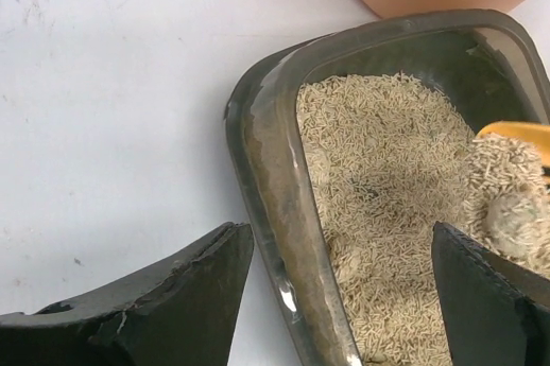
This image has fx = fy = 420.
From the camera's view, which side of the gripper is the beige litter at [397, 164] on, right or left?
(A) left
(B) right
B
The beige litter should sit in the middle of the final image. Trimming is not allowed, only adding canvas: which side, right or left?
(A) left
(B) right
B
